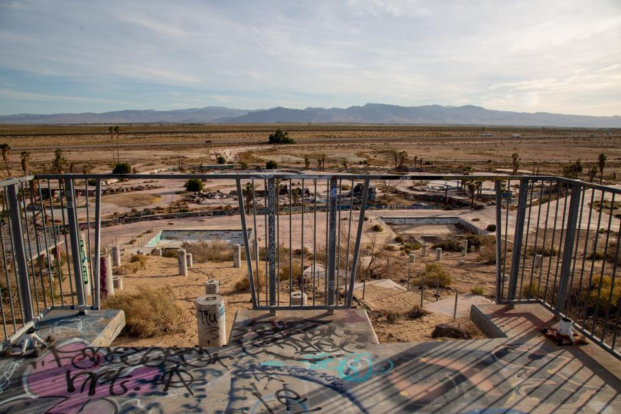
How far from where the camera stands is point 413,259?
716 inches

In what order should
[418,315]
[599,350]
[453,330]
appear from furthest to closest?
1. [418,315]
2. [453,330]
3. [599,350]

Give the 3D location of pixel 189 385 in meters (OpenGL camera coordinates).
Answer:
(-1.04, -1.54, -3.46)

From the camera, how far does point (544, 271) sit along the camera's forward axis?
16.4m

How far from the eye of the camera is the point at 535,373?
12.1 feet

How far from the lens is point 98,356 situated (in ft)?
12.6

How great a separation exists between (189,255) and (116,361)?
1092 centimetres

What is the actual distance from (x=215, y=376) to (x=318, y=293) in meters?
8.02

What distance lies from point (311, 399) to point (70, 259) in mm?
17654

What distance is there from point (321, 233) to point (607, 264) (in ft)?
48.7

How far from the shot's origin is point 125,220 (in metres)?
30.8

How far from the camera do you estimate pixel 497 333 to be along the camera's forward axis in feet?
14.7

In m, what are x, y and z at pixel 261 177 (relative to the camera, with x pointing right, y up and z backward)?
(-0.57, 0.34, -4.67)

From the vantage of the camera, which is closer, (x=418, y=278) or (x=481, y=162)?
(x=418, y=278)

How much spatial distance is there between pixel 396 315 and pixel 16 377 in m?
7.24

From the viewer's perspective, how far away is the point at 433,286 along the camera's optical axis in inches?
516

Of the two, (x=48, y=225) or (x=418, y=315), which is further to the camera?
(x=48, y=225)

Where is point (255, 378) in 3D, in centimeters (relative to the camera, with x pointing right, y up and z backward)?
(-49, -152, -356)

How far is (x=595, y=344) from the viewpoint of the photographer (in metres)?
4.16

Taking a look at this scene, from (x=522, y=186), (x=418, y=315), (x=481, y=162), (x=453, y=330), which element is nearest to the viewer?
(x=522, y=186)

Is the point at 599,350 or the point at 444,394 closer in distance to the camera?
the point at 444,394

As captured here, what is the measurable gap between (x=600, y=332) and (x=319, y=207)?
94.1 ft

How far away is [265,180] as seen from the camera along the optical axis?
4.78 metres
